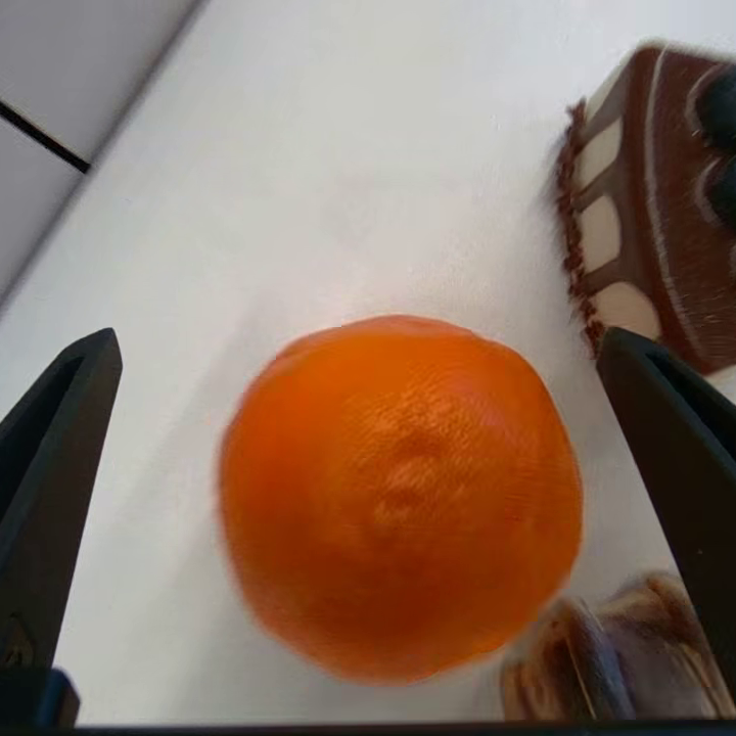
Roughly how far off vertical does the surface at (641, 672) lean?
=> 54°.
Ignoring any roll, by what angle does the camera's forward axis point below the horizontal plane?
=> 84°.
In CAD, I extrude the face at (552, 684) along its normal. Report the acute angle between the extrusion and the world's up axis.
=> 47°.
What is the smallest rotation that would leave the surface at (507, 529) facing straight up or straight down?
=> 24°.
